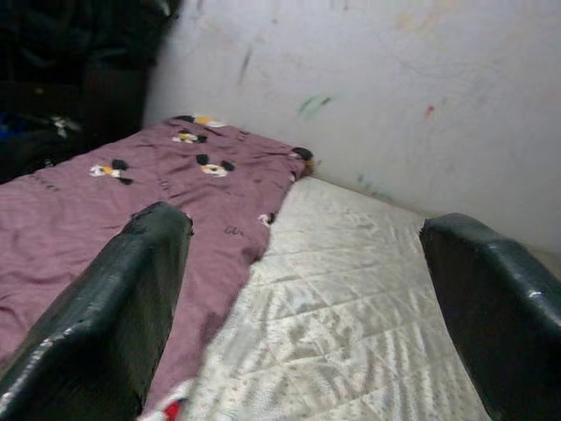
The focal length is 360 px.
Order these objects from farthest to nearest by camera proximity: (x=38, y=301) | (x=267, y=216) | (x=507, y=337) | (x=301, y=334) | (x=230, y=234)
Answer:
1. (x=267, y=216)
2. (x=230, y=234)
3. (x=301, y=334)
4. (x=38, y=301)
5. (x=507, y=337)

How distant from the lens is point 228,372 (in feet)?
1.728

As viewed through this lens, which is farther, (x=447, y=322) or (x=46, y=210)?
(x=46, y=210)

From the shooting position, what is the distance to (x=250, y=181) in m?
1.131

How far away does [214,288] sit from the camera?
0.644 m

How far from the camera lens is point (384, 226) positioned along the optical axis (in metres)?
1.172

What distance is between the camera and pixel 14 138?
3.490 ft

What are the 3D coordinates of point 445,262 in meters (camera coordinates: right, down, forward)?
(0.041, 0.014, 0.089)

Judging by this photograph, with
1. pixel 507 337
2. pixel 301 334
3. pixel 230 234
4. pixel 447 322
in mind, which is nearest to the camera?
pixel 507 337

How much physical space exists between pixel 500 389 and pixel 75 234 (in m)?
0.767

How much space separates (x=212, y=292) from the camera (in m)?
0.628

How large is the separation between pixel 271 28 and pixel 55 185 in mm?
890

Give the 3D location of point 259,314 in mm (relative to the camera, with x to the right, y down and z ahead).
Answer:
(-39, 196, 654)

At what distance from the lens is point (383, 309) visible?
2.521 feet

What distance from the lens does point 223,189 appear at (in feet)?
3.370

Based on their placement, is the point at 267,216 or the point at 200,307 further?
the point at 267,216

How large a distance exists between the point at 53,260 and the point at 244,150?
80.1 centimetres

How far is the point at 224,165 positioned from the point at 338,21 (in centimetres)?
63.8

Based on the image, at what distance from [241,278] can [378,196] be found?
2.812 ft

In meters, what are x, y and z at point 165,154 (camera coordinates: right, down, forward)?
(-0.361, -0.164, 1.115)

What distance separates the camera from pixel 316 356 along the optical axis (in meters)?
0.599

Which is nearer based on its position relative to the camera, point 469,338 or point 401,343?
point 469,338

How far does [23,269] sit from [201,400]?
36.2cm
